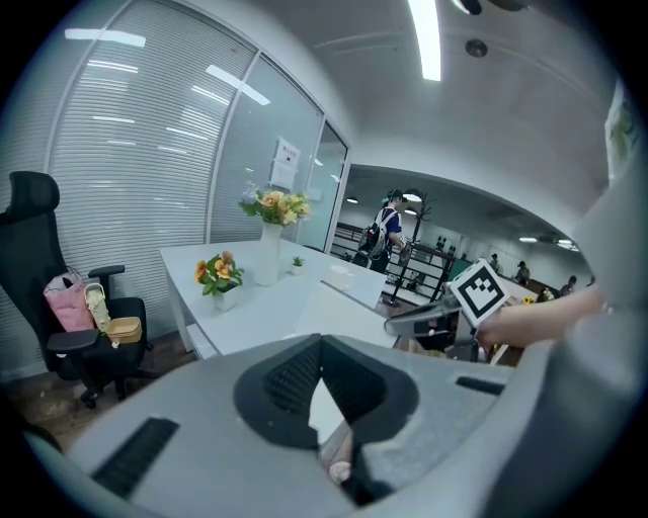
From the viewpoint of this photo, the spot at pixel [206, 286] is 31.0 centimetres away.
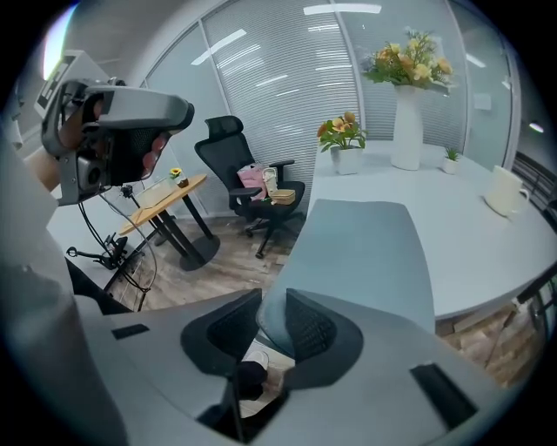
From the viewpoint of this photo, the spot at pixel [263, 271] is 104.6 centimetres away.
